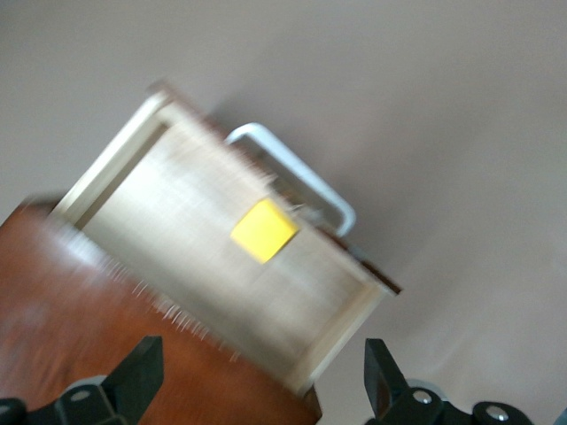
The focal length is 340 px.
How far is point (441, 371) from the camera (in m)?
0.592
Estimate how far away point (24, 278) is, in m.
0.296
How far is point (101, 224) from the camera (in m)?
0.379
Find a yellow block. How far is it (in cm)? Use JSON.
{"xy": [262, 232], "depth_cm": 37.6}
